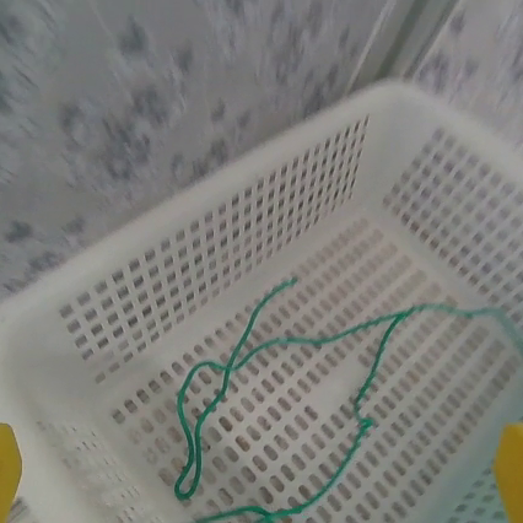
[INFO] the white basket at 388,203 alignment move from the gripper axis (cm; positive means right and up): 11, -5
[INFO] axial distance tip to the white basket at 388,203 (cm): 32
